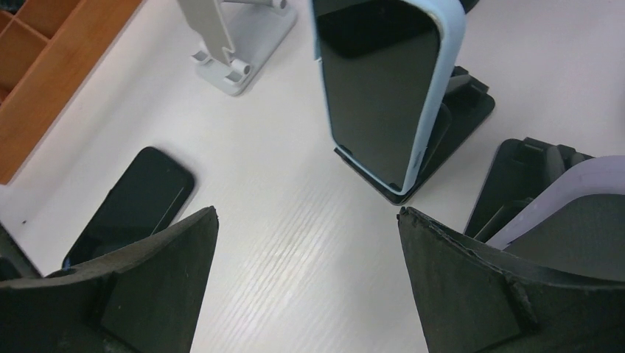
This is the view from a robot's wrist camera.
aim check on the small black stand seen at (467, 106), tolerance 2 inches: no
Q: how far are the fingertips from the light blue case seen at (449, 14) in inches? It measures 3.8 inches.
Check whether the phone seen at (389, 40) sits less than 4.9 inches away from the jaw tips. yes
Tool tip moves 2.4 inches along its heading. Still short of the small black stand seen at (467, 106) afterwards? yes
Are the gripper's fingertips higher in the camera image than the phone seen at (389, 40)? No.
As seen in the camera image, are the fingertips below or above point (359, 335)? The fingertips appear above point (359, 335) in the camera image.
